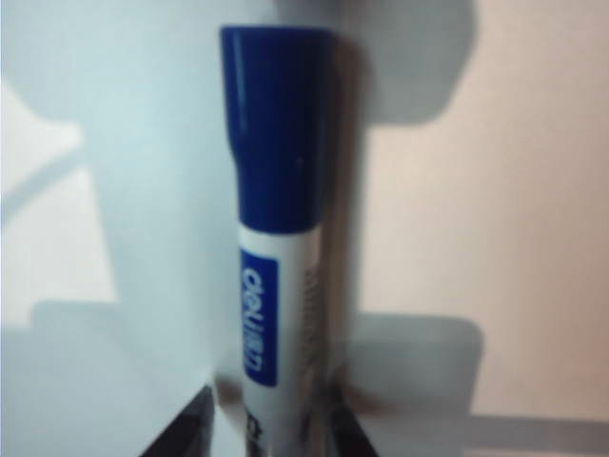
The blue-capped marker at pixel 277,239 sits 0.04 meters from the gripper's fingertips.
